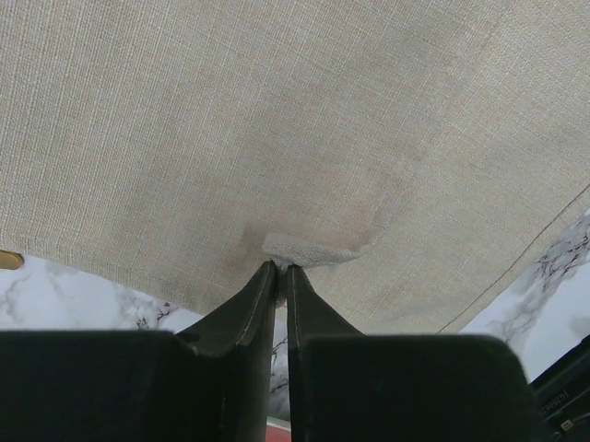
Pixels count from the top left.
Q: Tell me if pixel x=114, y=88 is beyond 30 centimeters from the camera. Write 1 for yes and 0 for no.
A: 0
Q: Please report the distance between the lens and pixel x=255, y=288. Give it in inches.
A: 4.4 inches
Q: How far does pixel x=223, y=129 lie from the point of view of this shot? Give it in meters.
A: 0.154 meters
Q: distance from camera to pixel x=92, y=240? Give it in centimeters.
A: 17.5 centimeters
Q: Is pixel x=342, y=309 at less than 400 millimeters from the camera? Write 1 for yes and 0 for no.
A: 1
